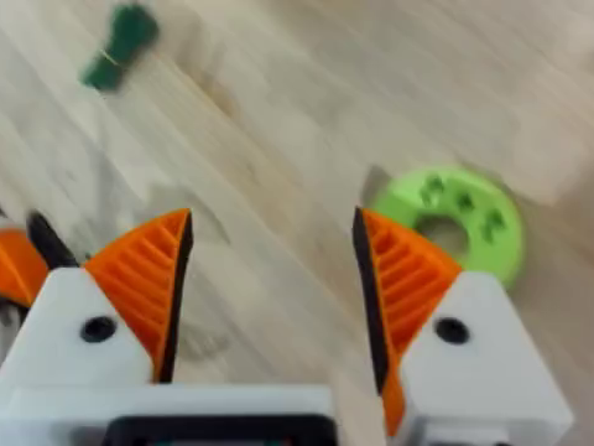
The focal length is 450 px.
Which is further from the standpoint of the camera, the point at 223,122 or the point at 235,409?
the point at 223,122

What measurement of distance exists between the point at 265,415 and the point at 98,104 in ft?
1.443

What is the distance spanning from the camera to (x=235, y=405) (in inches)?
4.13

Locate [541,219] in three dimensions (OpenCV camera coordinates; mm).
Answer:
(140, -2, 269)

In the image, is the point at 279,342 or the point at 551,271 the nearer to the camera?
the point at 551,271

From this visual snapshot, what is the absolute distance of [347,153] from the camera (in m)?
0.323

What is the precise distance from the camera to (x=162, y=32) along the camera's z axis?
1.298 ft

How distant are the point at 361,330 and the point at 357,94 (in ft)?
0.559

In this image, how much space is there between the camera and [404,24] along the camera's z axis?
288 millimetres

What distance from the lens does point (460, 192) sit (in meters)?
0.269

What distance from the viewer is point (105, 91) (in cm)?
44.0

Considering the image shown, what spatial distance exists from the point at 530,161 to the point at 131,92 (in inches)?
13.65

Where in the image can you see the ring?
(449, 223)

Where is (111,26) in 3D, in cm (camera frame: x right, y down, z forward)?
(-16.4, -17.4, 38.8)

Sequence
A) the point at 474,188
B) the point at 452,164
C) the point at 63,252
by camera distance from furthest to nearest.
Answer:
the point at 63,252 > the point at 452,164 > the point at 474,188

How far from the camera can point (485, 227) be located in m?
0.265

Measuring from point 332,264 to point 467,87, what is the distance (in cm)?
15.1

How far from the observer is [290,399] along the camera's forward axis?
0.108 meters
